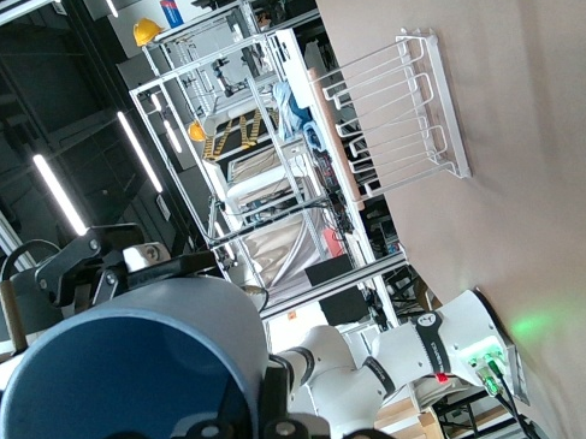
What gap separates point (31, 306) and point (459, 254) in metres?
0.90

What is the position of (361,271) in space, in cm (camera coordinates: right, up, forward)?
(25.6, -19.3, 174.2)

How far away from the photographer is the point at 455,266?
1.06 metres

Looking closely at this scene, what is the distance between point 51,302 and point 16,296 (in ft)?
0.08

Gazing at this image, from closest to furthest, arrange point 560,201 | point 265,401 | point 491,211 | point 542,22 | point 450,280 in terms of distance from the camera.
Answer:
point 265,401 < point 542,22 < point 560,201 < point 491,211 < point 450,280

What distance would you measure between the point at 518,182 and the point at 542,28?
0.736 feet

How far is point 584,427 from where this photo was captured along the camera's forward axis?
0.71m

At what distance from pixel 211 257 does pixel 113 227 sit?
2.61 inches

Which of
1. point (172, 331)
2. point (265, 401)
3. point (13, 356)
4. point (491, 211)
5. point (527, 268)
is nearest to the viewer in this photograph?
point (265, 401)

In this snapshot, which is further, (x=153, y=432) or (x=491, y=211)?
(x=491, y=211)

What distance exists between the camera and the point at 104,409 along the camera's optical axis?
182 millimetres

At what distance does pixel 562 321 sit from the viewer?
64.6 cm

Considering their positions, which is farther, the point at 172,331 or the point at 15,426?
the point at 172,331

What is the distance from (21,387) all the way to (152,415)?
0.228 feet

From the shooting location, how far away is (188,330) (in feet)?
0.44

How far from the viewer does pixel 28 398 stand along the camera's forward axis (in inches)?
5.76

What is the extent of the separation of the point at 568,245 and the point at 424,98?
0.37 m

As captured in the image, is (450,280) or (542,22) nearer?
(542,22)

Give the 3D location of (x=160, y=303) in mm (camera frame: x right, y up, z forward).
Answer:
(-41, -26, 144)

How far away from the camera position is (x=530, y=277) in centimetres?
68.9

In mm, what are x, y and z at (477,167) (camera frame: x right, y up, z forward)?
(286, 81, 725)

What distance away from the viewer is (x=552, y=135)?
1.611ft

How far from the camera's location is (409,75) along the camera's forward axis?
817mm
